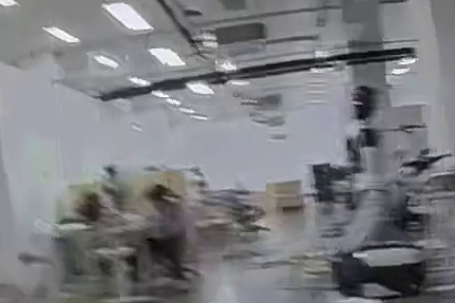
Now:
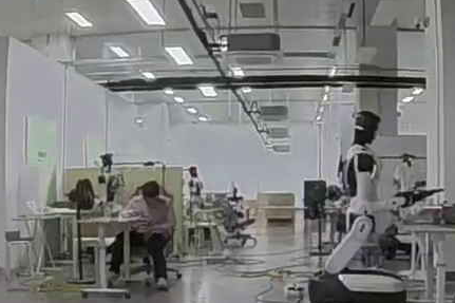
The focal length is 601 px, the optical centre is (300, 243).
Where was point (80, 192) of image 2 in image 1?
[88, 206]
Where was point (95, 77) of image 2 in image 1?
[86, 90]
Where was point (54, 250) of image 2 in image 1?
[71, 267]
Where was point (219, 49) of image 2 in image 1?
[205, 45]
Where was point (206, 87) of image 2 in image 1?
[198, 85]
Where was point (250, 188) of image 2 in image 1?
[256, 179]
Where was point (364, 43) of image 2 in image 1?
[349, 20]
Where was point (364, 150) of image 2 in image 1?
[366, 124]
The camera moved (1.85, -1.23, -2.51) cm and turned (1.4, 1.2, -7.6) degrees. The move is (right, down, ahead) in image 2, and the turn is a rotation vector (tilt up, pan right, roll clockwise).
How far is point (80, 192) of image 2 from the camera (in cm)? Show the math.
Match in image 1: (88, 206)
Lens distortion: too large to triangulate
Depth ≈ 621.0 cm
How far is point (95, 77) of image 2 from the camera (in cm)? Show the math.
Match in image 1: (86, 90)
Lens distortion: too large to triangulate
Depth ≈ 781.6 cm
